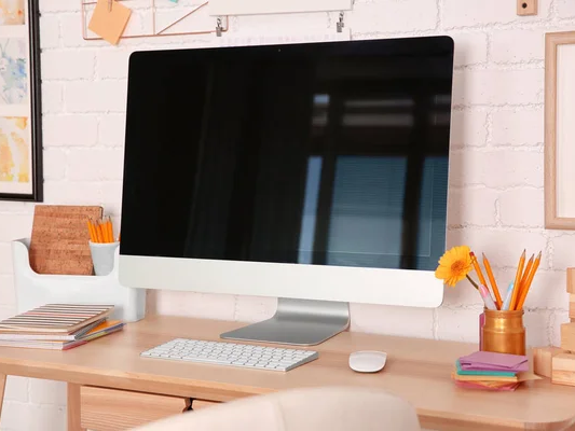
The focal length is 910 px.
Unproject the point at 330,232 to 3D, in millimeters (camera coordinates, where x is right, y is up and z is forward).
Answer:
(84, -33, 1771)

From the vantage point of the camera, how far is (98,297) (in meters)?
2.04

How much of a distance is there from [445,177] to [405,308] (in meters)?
0.38

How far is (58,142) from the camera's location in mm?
2289

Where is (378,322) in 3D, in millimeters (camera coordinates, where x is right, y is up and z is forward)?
(197, -234, 1985)

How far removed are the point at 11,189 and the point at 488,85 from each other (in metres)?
1.24

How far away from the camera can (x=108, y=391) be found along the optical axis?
1.63m

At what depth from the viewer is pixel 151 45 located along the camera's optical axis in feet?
7.14

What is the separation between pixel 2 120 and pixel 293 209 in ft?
3.10

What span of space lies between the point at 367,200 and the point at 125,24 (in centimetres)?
83

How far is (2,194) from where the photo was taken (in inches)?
92.5

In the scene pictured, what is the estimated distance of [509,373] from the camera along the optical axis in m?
1.44

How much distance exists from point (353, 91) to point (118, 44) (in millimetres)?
712

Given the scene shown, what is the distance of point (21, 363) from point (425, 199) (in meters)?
0.81

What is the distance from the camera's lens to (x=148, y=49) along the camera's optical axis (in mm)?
2181

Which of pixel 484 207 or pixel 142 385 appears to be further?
pixel 484 207

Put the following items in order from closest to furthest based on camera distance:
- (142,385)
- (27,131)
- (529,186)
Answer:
(142,385) → (529,186) → (27,131)

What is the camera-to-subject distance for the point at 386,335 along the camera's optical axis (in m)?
1.94

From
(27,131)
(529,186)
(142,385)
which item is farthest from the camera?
(27,131)

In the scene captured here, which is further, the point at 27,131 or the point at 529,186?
the point at 27,131

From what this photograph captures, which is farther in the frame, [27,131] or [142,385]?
[27,131]

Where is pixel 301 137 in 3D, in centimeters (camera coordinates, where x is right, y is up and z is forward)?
(3, 16, 181)

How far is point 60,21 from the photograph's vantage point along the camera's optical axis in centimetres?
228
